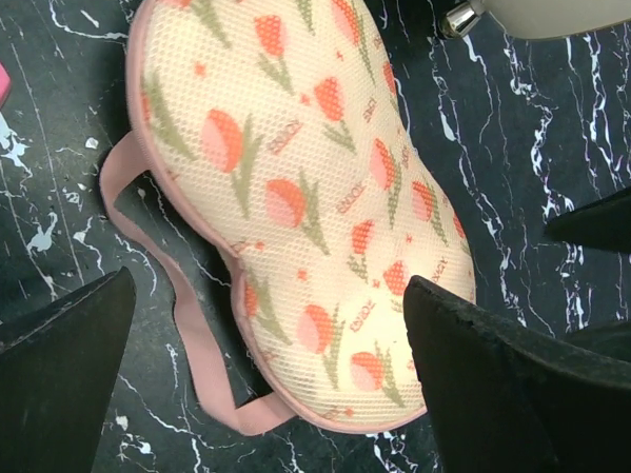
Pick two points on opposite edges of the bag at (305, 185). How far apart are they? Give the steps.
Real size ~ 17.2 cm
Opposite edges: (151, 252), (408, 142)
Size in pixels = sqrt((408 - 151)**2 + (252 - 142)**2) = 280 px
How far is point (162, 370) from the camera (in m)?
0.261
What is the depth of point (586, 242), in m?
0.303
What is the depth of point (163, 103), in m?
0.200
